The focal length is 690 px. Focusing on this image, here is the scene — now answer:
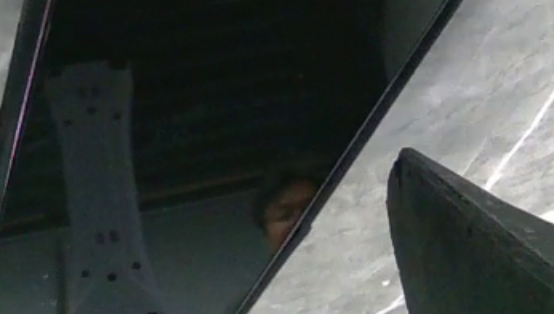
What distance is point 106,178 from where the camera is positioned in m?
0.145

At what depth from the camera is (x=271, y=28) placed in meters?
0.126

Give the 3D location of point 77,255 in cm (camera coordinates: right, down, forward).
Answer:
(-4.7, 2.3, 16.1)

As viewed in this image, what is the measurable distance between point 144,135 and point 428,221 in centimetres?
5.7

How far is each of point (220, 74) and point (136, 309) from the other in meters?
0.081

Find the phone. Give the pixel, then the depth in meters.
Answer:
(224, 72), 0.132 meters

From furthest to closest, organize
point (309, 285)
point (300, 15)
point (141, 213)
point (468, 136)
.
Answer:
point (309, 285) → point (468, 136) → point (141, 213) → point (300, 15)

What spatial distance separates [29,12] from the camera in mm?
114

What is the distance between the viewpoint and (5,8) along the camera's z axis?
0.120 metres

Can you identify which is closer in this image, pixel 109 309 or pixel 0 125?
pixel 0 125

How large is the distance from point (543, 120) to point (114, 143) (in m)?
0.108

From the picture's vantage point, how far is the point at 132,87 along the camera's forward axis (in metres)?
0.129

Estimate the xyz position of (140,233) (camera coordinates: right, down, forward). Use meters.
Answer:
(-0.032, 0.017, 0.161)

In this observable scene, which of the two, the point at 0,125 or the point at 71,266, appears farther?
the point at 71,266

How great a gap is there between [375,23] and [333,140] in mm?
32

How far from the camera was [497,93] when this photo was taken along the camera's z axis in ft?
0.551

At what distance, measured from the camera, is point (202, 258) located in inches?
6.87

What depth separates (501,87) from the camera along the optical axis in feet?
0.546
